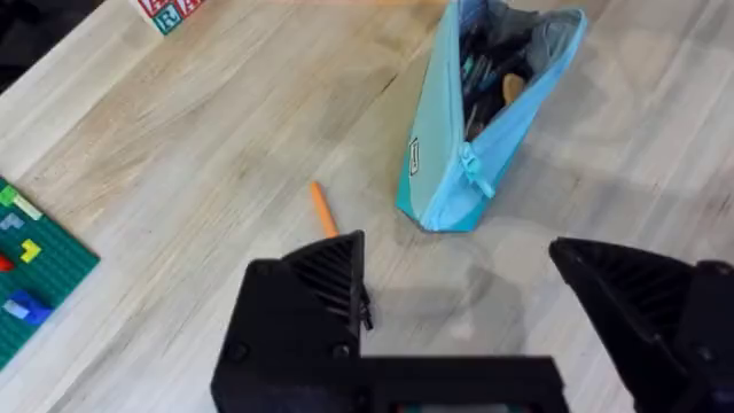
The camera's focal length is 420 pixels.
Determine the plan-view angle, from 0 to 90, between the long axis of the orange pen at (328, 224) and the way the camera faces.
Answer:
25°.
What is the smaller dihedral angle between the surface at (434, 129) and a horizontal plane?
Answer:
70°.
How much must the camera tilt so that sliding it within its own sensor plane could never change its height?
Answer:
16°.
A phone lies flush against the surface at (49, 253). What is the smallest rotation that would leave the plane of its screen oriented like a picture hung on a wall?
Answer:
87°.
